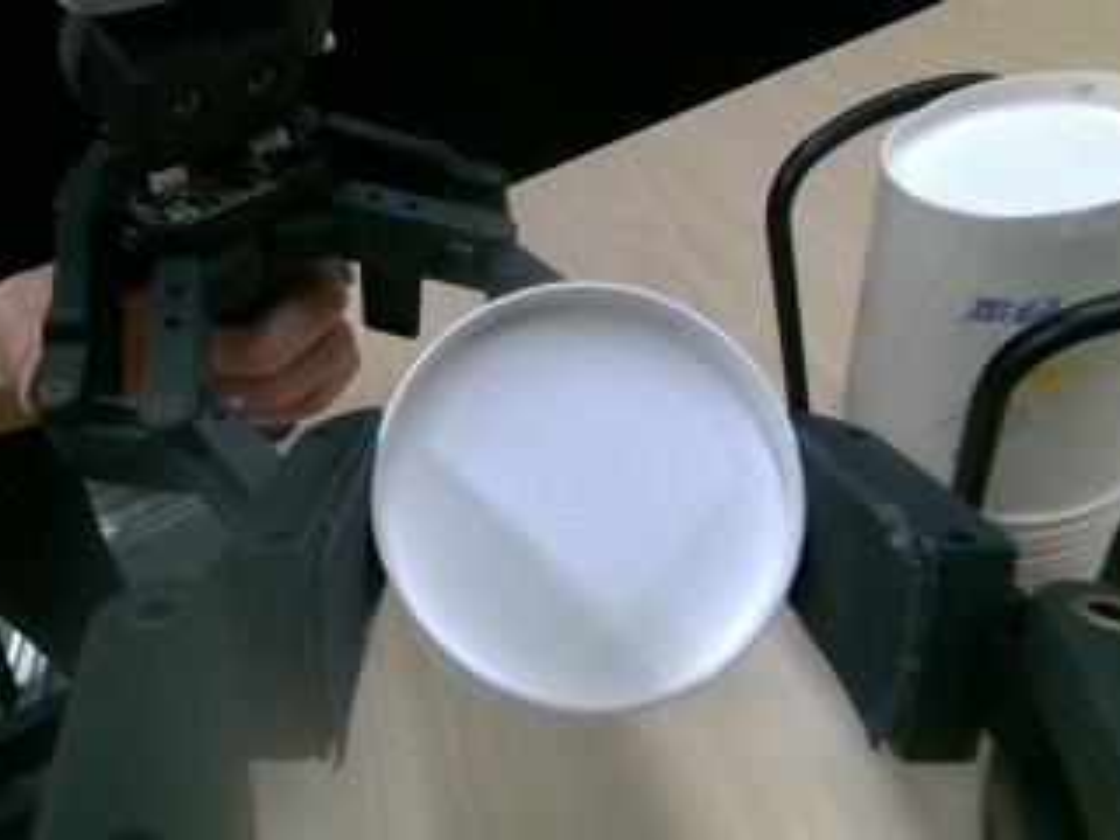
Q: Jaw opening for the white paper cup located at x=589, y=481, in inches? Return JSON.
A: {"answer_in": 1.9}
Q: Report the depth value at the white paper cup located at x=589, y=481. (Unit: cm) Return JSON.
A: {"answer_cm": 8.8}
